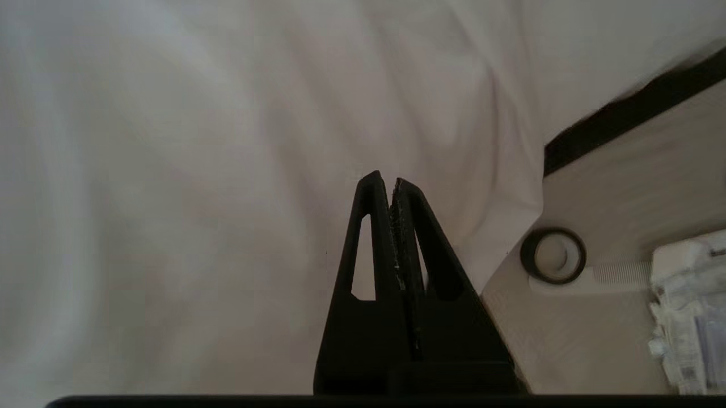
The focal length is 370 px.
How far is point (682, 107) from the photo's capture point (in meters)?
0.356

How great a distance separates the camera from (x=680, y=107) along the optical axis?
0.357 metres
